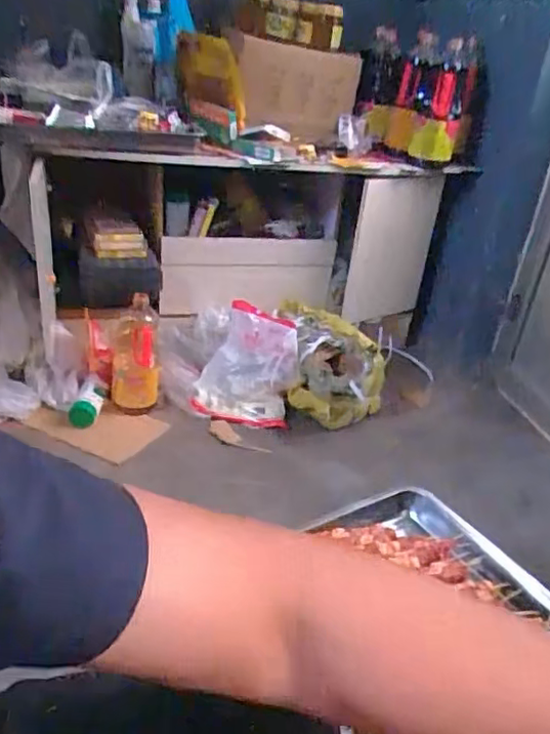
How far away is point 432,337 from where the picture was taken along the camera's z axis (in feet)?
5.992

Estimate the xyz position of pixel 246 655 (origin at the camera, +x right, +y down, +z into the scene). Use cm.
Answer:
(-1.2, 12.2, 26.1)

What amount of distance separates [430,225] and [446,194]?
10.6 centimetres

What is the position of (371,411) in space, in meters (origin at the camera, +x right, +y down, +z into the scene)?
(0.225, 0.106, 1.496)

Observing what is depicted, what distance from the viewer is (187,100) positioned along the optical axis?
1.487 meters

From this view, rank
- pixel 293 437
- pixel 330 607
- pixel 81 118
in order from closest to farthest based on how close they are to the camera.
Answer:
pixel 330 607
pixel 81 118
pixel 293 437

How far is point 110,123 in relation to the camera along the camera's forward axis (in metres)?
1.417

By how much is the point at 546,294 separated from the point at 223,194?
0.848m

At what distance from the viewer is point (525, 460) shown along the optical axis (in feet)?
4.353

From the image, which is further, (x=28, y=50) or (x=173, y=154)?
(x=28, y=50)

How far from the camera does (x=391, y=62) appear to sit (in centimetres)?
160.9

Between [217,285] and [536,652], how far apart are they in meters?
1.408

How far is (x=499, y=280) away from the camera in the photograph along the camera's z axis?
1.768 metres

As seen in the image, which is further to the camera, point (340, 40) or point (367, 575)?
point (340, 40)

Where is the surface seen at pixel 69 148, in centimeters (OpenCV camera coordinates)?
(-44.8, -47.3, 140.4)

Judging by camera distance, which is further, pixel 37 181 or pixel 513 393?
pixel 513 393

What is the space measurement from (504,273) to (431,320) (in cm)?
22.5

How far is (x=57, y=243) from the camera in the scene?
1.554 meters

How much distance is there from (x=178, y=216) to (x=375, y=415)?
2.168 ft

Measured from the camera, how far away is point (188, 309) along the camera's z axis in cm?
161.9

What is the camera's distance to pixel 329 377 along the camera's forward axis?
1424 millimetres

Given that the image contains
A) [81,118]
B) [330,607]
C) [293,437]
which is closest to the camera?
[330,607]

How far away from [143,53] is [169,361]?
0.681 m
